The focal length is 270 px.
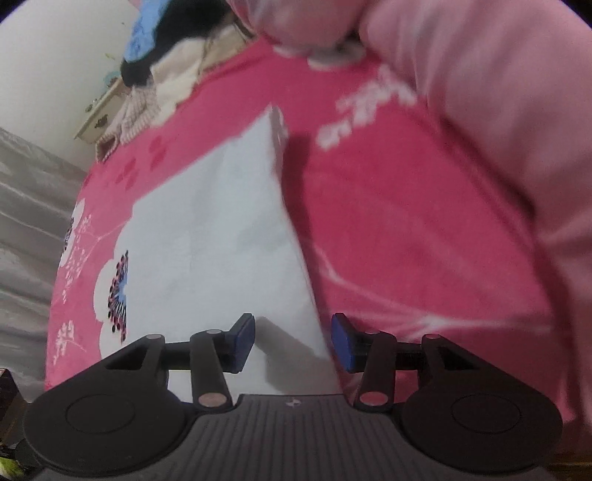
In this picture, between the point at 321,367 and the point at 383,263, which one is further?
the point at 383,263

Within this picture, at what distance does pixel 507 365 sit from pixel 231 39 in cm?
64.9

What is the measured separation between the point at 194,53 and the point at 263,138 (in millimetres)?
424

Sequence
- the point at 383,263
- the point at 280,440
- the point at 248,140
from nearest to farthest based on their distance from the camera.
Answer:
the point at 280,440 < the point at 383,263 < the point at 248,140

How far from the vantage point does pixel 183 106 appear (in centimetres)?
44.6

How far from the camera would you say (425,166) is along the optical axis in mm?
170

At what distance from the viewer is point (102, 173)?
57.0cm

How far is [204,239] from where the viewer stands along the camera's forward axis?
0.751 ft

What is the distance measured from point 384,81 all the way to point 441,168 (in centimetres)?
11.0

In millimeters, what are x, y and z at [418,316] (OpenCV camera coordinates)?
(73, 36, 148)

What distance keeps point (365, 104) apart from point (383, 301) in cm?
17.4

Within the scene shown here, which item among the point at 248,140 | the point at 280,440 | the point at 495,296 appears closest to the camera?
the point at 280,440

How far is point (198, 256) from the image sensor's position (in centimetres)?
22.7

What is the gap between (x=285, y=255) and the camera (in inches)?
7.18

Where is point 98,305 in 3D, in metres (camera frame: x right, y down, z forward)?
(-0.322, 0.084, 0.365)

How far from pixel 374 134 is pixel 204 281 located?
7.15 inches

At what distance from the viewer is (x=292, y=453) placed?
0.04 meters

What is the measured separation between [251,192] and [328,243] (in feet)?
0.24

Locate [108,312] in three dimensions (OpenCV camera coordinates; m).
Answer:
(-0.278, 0.087, 0.340)

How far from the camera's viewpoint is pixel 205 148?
1.088ft

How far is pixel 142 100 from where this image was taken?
520 mm

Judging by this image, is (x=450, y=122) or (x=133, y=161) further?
(x=133, y=161)

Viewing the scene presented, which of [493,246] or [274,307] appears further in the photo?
[274,307]
